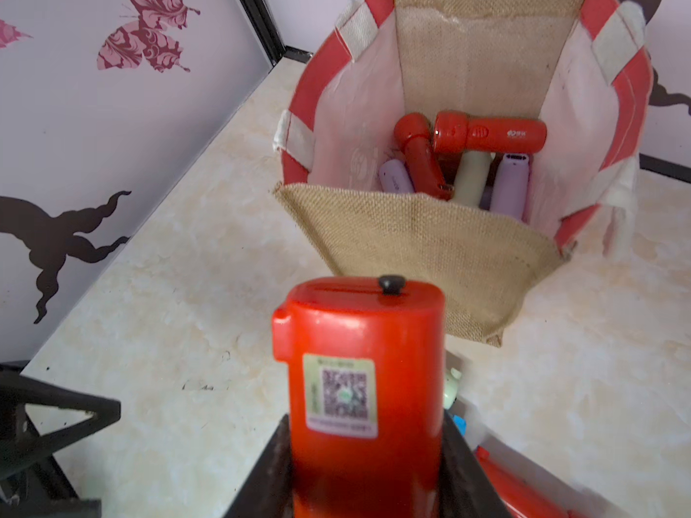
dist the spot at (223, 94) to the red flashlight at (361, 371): 73.1cm
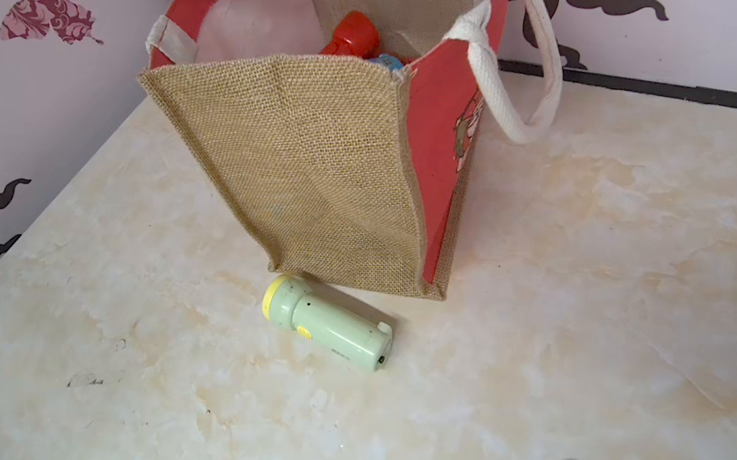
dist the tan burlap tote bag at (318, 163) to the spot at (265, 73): 6.7cm
